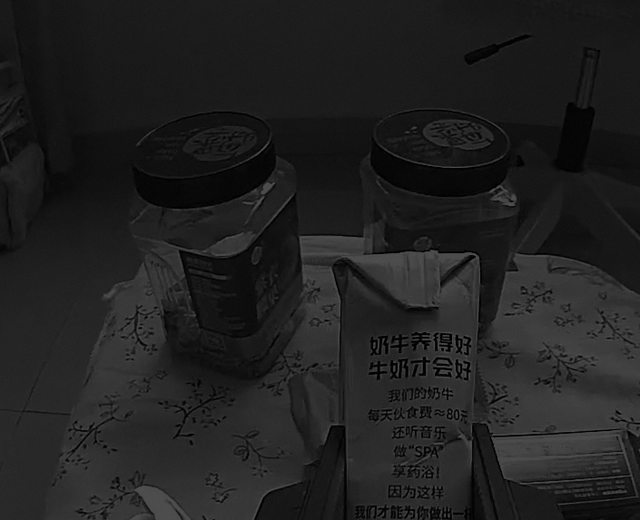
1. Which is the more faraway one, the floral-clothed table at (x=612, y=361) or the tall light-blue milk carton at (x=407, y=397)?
The floral-clothed table
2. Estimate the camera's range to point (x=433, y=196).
About 33.8 cm
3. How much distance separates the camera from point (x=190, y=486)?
About 33.3 cm
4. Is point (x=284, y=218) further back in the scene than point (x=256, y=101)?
Nope
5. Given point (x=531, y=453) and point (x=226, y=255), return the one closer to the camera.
Point (x=531, y=453)
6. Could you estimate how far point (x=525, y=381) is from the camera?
About 38.1 cm
